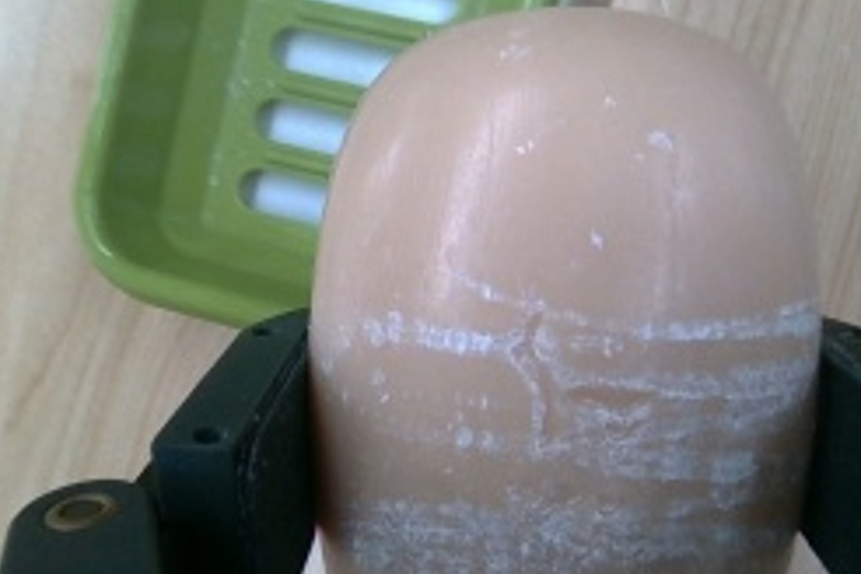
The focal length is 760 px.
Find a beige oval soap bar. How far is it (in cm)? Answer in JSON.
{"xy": [568, 281], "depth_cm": 7.4}
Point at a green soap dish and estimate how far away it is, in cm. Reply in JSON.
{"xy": [264, 22], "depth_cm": 17.9}
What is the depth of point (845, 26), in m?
0.170
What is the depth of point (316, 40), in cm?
17.9
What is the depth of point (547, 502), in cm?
7.8
